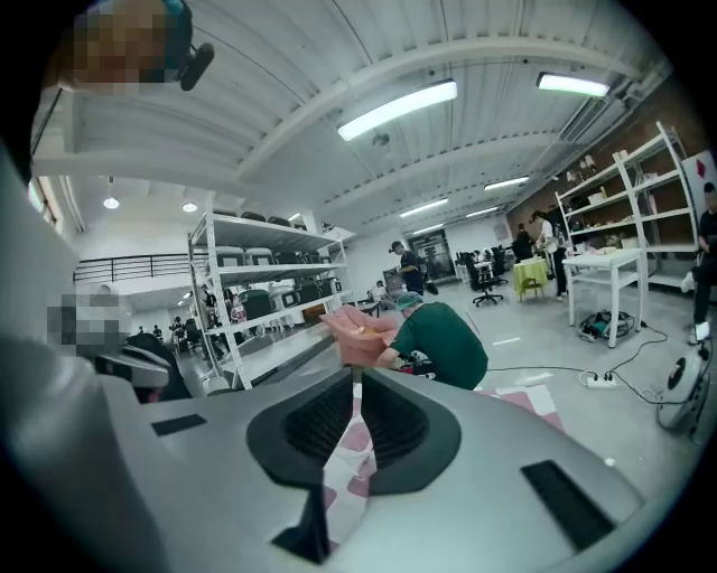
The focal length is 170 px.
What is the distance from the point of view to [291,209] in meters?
2.865

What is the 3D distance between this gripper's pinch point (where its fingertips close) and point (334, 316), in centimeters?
189.5

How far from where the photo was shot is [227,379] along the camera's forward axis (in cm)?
121.8

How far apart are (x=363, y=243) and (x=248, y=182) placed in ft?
13.482

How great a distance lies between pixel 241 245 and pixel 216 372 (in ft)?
4.483

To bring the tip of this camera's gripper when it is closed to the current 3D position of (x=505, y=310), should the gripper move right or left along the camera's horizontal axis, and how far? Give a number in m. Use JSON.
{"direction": "right", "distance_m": 2.639}

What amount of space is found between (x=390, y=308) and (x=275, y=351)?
14.020ft

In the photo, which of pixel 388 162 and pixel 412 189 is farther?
pixel 412 189

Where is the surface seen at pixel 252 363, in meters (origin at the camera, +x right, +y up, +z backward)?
(-0.942, -0.704, -1.309)

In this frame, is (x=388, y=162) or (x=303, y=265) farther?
(x=388, y=162)

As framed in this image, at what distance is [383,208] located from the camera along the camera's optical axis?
4.462 meters

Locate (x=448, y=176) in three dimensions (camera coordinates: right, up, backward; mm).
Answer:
(2067, 2465, -3147)

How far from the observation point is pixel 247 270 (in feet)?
4.009

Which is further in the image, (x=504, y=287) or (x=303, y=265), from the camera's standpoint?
(x=504, y=287)

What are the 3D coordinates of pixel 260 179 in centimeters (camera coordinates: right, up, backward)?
(-144.7, 159.2, -209.2)

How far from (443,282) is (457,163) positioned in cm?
386.0

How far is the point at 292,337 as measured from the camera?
2.099 m

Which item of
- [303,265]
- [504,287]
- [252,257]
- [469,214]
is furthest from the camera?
[469,214]

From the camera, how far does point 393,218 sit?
501.8 cm

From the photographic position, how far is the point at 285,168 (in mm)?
2047

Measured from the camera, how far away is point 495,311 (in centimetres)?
253.8

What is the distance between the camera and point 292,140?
1.585 m

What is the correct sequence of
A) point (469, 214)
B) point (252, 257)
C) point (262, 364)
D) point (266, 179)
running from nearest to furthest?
point (262, 364)
point (252, 257)
point (266, 179)
point (469, 214)

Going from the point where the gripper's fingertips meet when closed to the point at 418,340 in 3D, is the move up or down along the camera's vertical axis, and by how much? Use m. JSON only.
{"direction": "down", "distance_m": 0.324}

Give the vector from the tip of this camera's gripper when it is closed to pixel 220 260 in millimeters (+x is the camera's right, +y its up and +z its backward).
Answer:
(-1142, 266, -1080)

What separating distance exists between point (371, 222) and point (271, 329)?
186.52 inches

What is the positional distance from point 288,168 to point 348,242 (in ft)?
12.214
